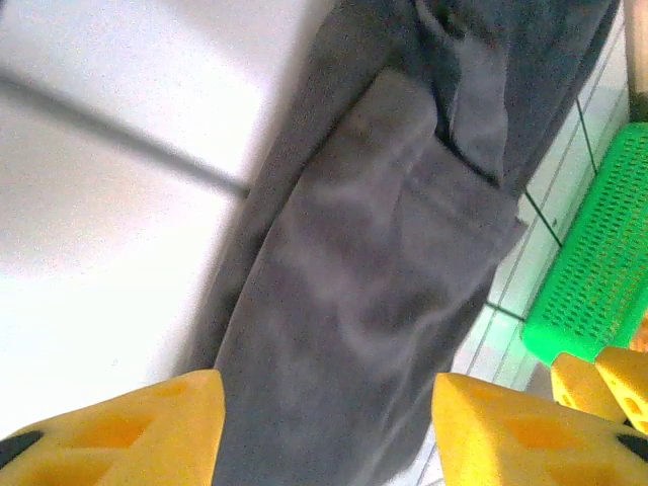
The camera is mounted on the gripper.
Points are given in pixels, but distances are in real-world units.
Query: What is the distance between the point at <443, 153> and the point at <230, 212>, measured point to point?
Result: 9.9 cm
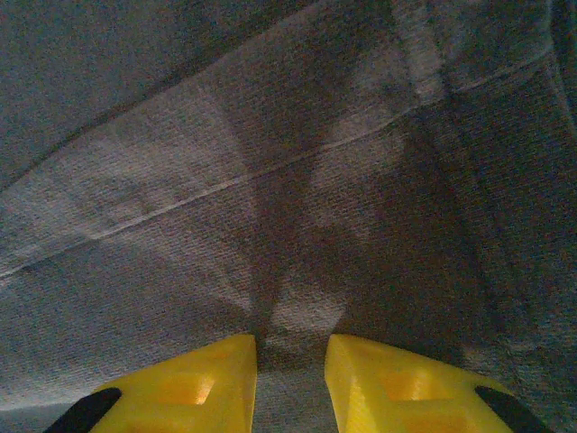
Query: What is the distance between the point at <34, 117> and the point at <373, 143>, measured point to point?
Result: 9.1 cm
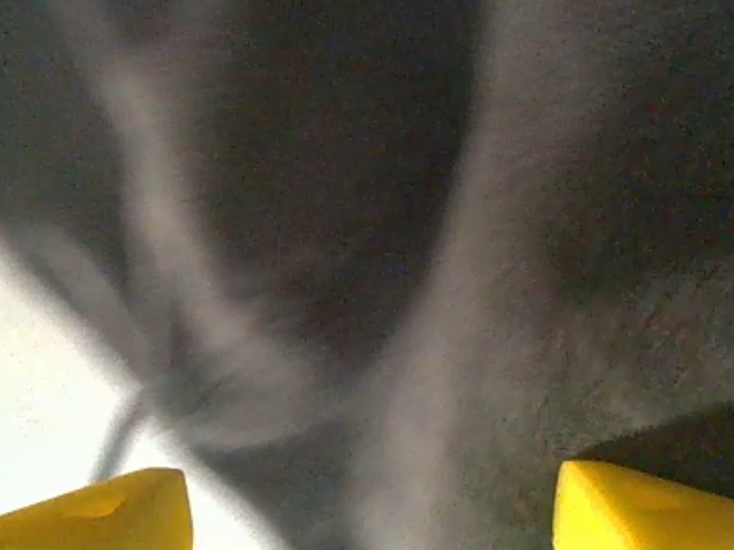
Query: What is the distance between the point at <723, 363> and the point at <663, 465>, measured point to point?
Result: 1.4 cm
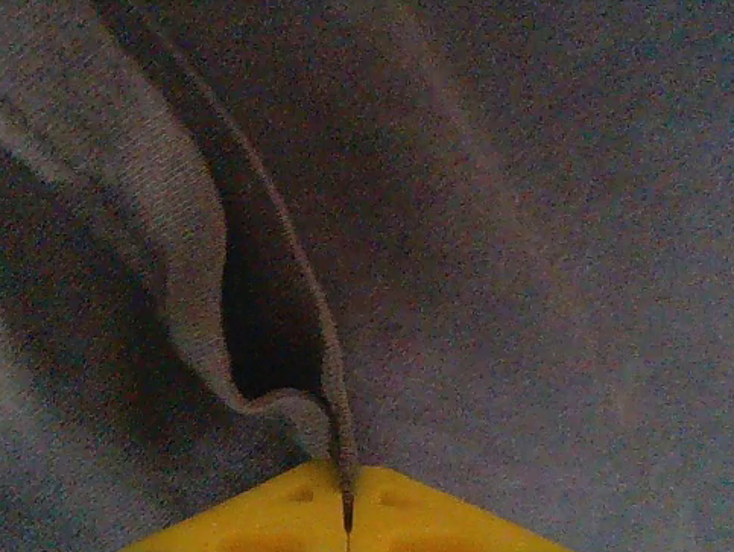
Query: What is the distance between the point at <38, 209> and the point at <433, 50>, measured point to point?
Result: 7.0 cm
